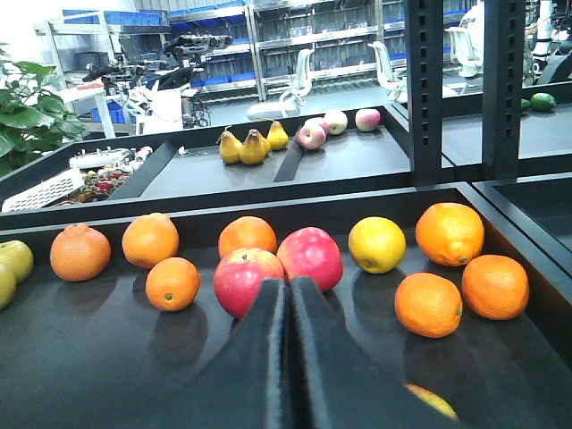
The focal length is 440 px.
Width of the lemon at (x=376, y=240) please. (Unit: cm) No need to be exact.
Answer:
About 8 centimetres.
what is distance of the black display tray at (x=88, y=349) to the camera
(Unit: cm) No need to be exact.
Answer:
I'd say 60 centimetres.
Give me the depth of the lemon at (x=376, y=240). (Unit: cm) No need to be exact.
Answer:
It's about 63 centimetres away.
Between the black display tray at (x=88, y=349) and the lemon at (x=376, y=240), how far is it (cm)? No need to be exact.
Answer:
roughly 42 centimetres
